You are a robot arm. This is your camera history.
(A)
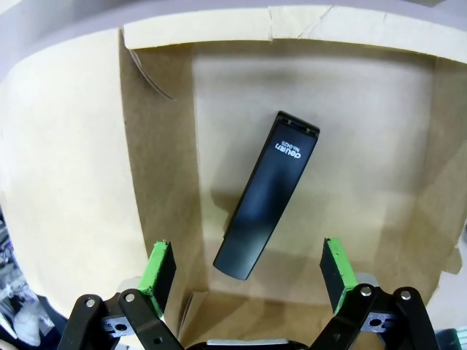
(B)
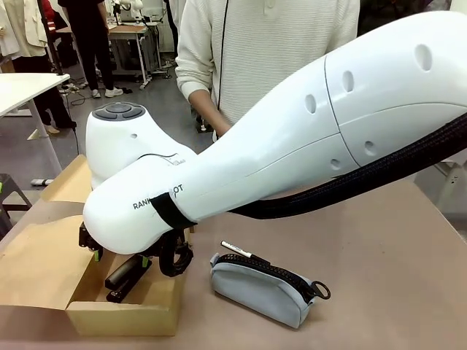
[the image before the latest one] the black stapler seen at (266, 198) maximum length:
4.8 in.
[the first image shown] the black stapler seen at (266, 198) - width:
1.1 in.
